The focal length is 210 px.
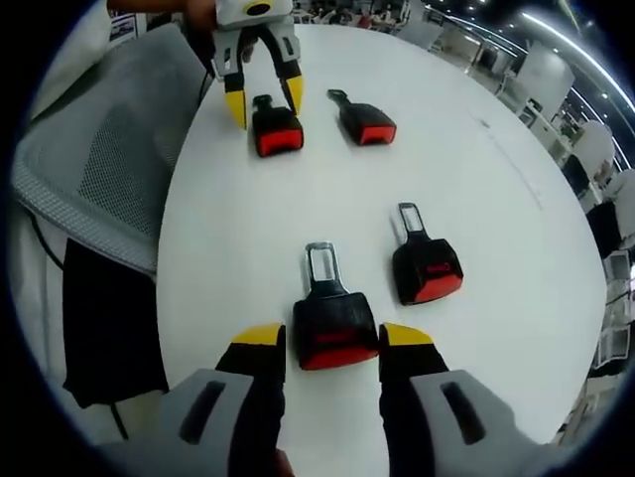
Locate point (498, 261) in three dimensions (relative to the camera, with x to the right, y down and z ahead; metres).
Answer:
(0.206, 0.025, 0.185)

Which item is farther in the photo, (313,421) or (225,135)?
(225,135)

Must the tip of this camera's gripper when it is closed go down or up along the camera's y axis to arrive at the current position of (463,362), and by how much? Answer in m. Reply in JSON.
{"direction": "down", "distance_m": 0.046}

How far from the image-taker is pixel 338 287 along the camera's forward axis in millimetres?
144

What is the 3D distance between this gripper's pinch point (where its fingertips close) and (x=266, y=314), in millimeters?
48

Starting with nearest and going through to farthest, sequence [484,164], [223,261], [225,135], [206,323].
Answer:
[206,323], [223,261], [225,135], [484,164]

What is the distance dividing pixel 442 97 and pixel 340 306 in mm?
539

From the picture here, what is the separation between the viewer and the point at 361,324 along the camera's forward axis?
118 mm

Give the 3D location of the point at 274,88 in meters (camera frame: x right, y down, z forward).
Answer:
(-0.086, -0.262, 0.290)

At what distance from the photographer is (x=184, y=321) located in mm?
127

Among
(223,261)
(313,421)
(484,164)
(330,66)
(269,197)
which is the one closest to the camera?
(313,421)

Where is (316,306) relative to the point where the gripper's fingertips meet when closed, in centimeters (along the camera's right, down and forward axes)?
(-0.9, -2.1, 0.1)

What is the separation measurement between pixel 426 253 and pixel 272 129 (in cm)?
18.1

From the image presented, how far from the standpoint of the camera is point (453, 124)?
0.318 metres

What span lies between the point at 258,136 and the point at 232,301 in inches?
6.17

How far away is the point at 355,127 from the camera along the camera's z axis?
0.217 meters

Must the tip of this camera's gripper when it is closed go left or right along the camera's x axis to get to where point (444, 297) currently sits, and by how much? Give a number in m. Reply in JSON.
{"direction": "right", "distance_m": 0.103}

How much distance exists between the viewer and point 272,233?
0.171 meters

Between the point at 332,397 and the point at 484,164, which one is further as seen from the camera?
the point at 484,164

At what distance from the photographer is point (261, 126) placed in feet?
0.617

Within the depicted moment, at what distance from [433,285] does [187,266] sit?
19.4 cm

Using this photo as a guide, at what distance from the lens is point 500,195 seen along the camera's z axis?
24.7 cm

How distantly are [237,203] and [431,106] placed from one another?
41.4 centimetres

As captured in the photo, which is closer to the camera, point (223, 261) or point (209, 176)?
point (223, 261)

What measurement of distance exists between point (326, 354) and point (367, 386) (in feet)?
0.161

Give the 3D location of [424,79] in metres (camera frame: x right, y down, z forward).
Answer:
(0.283, -0.456, 0.415)

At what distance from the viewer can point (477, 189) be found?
239 millimetres
